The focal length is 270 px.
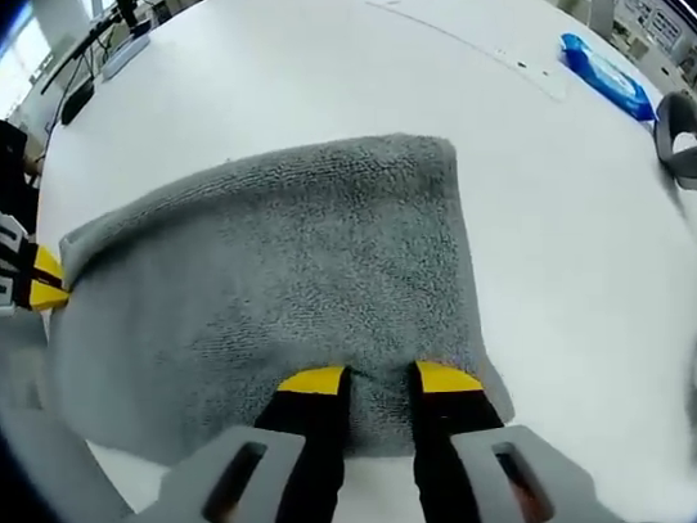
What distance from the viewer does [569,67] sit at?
20.5 centimetres

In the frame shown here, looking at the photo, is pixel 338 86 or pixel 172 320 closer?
pixel 172 320

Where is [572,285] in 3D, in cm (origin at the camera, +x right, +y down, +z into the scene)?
(14.3, 1.9, 13.1)

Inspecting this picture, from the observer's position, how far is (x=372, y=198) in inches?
5.40

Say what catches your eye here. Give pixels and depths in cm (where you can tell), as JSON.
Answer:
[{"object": "blue packet", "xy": [605, 76]}, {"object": "grey headset", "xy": [689, 144]}, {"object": "towel", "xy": [280, 266], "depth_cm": 13.3}]

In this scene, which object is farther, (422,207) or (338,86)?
(338,86)

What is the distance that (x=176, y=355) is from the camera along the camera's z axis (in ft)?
0.399

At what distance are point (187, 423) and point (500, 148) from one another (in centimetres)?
26.9

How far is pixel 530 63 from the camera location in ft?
0.657

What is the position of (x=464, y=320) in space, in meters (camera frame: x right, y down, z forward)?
(0.056, 0.030, 0.122)

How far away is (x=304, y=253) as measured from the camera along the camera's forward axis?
13.4 cm

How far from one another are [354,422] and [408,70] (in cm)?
26.0

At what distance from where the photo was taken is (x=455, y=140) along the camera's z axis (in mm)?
165

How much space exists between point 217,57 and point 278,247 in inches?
10.59

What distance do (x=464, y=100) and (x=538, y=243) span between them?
128mm

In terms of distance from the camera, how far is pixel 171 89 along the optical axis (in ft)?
0.691

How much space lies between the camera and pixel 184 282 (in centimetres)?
13.3
